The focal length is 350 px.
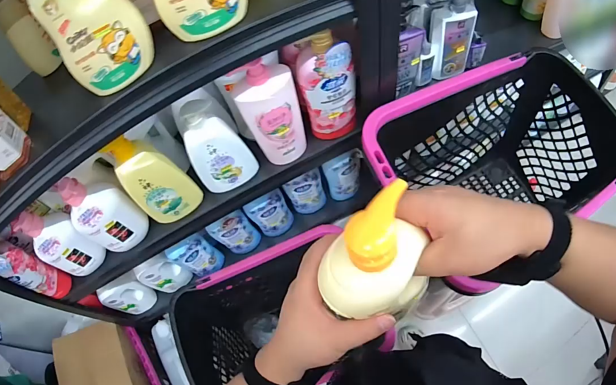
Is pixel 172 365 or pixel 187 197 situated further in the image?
pixel 172 365

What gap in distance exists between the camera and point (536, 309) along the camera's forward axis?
3.919ft

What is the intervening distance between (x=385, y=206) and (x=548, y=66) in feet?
2.40

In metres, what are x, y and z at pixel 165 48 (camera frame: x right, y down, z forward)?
(-0.194, -0.187, 0.411)

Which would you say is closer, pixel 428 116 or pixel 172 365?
pixel 428 116

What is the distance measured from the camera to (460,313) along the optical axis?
1.21m

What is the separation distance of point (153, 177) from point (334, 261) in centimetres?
42.6

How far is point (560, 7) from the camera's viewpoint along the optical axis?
0.65 m

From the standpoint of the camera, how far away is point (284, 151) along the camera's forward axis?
660 mm

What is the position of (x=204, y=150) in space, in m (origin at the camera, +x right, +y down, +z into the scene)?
(-0.178, -0.071, 0.582)

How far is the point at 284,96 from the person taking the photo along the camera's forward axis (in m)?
0.56

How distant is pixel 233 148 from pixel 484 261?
47.8 cm

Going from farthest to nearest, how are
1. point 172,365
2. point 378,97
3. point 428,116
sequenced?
1. point 172,365
2. point 428,116
3. point 378,97

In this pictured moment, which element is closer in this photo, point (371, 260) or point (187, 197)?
point (371, 260)

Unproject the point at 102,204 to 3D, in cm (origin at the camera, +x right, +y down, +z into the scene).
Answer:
(-37.6, 2.1, 56.0)

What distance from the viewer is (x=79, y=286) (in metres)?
0.68

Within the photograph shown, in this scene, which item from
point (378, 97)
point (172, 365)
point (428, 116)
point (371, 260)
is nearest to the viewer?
point (371, 260)

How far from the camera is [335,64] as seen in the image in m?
0.54

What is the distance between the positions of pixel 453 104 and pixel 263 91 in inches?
16.33

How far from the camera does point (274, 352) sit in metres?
0.32

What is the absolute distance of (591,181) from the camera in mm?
668

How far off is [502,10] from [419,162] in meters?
0.60

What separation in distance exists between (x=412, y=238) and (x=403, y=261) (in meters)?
0.02
